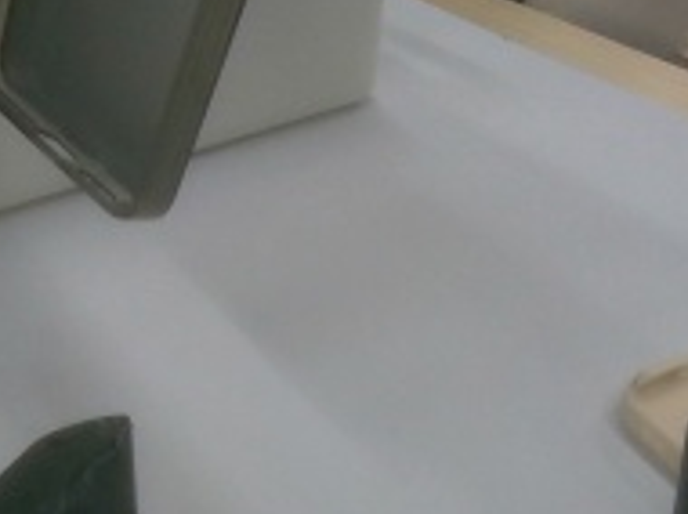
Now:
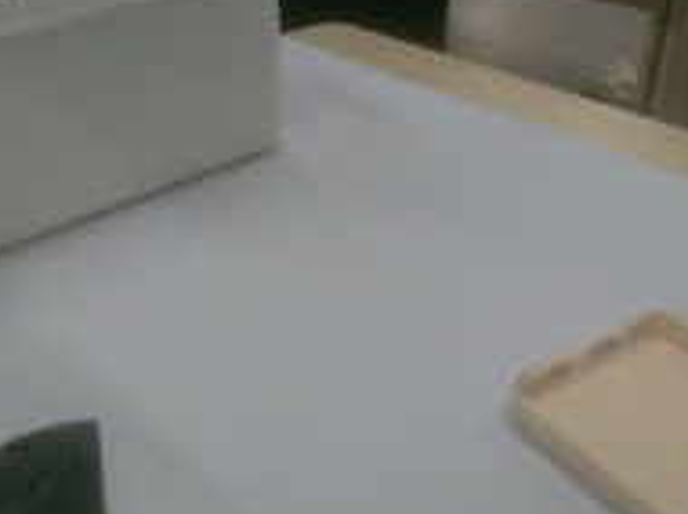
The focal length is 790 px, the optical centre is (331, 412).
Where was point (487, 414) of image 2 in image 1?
[591, 414]
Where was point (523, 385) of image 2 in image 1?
[635, 388]
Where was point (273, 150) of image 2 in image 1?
[362, 104]
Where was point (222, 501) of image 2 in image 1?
[307, 483]
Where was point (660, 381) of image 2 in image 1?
out of view
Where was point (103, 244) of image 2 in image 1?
[183, 191]
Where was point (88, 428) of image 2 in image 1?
on the gripper
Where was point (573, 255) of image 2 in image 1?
[686, 246]
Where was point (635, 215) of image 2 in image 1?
out of view
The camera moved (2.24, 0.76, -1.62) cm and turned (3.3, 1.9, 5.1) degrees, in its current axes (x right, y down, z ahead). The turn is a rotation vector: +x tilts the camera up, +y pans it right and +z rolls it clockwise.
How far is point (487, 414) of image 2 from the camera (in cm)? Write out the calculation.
Match in image 1: (591, 414)
Lens distortion: small
Without the rotation = (591, 414) rotated by (-3.3, -1.9, -5.1) degrees = (564, 437)
Disparity in x = 564 - 487 = 77 px
Pixels from centre = 564 - 331 = 233 px
Depth = (focal length · move right - pixels from centre · move ahead) / disparity = (790 · 2.24 - 233 · (-1.62)) / 77 = (1769.6 - (-377.46)) / 77 = 2147.06 / 77 = 27.9 cm
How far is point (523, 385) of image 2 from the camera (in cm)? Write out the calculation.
Match in image 1: (635, 388)
Lens distortion: small
Without the rotation = (635, 388) rotated by (-3.3, -1.9, -5.1) degrees = (604, 408)
Disparity in x = 604 - 523 = 81 px
Pixels from centre = 604 - 331 = 273 px
Depth = (focal length · move right - pixels from centre · move ahead) / disparity = (790 · 2.24 - 273 · (-1.62)) / 81 = (1769.6 - (-442.26)) / 81 = 2211.86 / 81 = 27.3 cm
